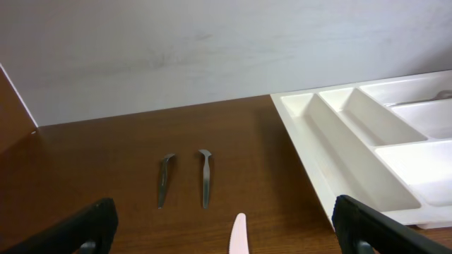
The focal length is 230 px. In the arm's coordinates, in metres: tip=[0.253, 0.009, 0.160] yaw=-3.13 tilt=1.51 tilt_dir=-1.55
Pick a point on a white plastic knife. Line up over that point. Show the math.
White plastic knife: at (239, 239)
Going straight down, the gripper lands: below the image
Error right in the image ≈ -0.008 m
Error up in the image ≈ 0.102 m
Image right, in the arm's axes = (cos(yaw), sin(yaw)) = (cos(-3.13), sin(-3.13)) = (-1.000, -0.012)
Image up, in the arm's axes = (-sin(yaw), cos(yaw)) = (0.012, -1.000)
Move = error right × image right + error up × image up = -0.008 × (-1.000, -0.012) + 0.102 × (0.012, -1.000) = (0.009, -0.102) m
Target = tip + move = (0.253, 0.009) + (0.009, -0.102) = (0.262, -0.093) m
Distance to move = √(0.009² + (-0.102)²) = 0.102 m
Lined up to begin with (within 0.02 m)? 0.102 ≥ 0.02, so no
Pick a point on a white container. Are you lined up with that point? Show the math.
White container: at (380, 134)
Going straight down, the gripper lands: below the image
Error right in the image ≈ 0.240 m
Error up in the image ≈ 0.261 m
Image right, in the arm's axes = (cos(yaw), sin(yaw)) = (cos(-3.13), sin(-3.13)) = (-1.000, -0.012)
Image up, in the arm's axes = (-sin(yaw), cos(yaw)) = (0.012, -1.000)
Move = error right × image right + error up × image up = 0.240 × (-1.000, -0.012) + 0.261 × (0.012, -1.000) = (-0.237, -0.264) m
Target = tip + move = (0.253, 0.009) + (-0.237, -0.264) = (0.016, -0.255) m
Distance to move = √((-0.237)² + (-0.264)²) = 0.355 m
Lined up (within 0.02 m)? 0.355 ≥ 0.02, so no
